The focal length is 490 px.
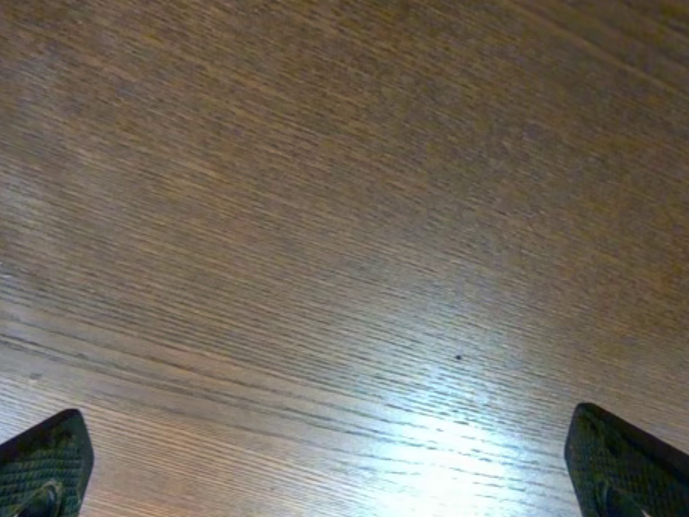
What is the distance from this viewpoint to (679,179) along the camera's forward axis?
0.516 ft

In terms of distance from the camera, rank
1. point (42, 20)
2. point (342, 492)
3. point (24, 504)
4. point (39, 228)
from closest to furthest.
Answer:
point (24, 504) → point (42, 20) → point (39, 228) → point (342, 492)

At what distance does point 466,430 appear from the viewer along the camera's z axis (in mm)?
193

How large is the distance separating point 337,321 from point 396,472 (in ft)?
0.248

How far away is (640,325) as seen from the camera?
0.177 meters

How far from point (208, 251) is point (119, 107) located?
0.051 meters

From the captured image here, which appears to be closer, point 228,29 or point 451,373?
point 228,29

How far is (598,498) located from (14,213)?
0.576ft

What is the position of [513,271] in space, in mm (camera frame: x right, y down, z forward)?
(57, 5, 167)

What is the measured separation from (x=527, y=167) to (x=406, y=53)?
0.052 metres

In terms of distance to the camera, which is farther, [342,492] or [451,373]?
[342,492]

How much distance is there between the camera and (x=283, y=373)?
0.180 meters

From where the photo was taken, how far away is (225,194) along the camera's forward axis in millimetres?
154

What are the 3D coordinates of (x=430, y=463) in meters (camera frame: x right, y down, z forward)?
(0.035, 0.084, 0.199)

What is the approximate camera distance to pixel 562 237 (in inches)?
6.43

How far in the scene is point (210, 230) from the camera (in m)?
0.158

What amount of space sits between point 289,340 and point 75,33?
116 mm

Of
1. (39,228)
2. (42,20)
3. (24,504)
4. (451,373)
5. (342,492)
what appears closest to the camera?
(24,504)

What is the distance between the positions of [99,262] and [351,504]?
0.141m

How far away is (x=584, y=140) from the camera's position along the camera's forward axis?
15.2 cm

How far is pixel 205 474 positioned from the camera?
0.647ft

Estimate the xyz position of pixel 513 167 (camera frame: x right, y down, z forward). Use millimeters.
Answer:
(53, -29, 154)

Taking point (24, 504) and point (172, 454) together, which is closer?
point (24, 504)
